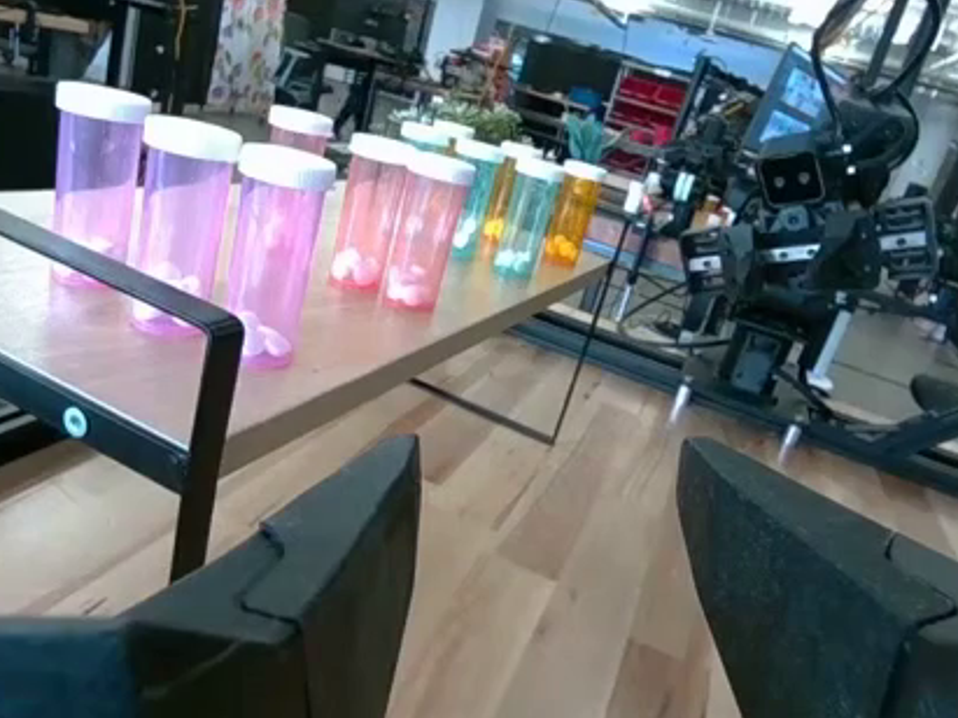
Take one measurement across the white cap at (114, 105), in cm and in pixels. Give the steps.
Real size ≈ 2.9 cm
Opposite edges: (57, 94), (149, 112)
Apparent size = √((149 - 57)² + (112 - 94)²) = 94 px
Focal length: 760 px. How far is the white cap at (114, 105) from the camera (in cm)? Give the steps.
Distance from the camera = focal length × real size / apparent size = 760 × 2.9 / 94 = 23.4 cm
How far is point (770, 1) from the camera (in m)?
3.959
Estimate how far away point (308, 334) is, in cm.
26.0
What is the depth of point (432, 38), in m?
5.048
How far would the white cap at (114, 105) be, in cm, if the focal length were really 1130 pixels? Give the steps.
Distance from the camera = focal length × real size / apparent size = 1130 × 2.9 / 94 = 34.9 cm
